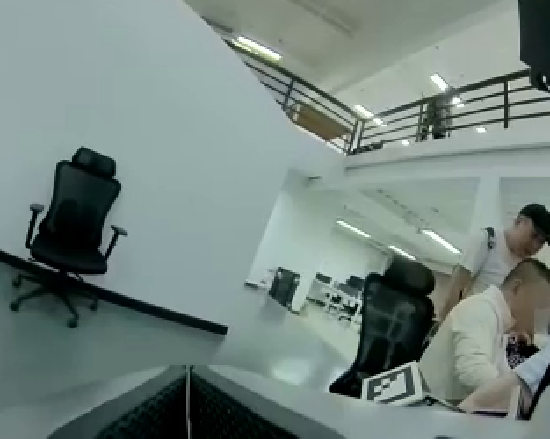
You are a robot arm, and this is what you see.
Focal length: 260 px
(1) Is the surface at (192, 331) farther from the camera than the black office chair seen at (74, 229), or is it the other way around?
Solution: surface at (192, 331)
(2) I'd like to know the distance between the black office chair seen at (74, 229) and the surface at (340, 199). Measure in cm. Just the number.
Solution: 486.0
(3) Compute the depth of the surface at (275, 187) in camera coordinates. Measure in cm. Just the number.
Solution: 237.4
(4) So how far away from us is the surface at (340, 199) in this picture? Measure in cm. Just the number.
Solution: 552.7
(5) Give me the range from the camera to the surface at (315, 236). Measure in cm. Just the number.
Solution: 554.6
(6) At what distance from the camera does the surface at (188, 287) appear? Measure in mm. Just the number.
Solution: 2082
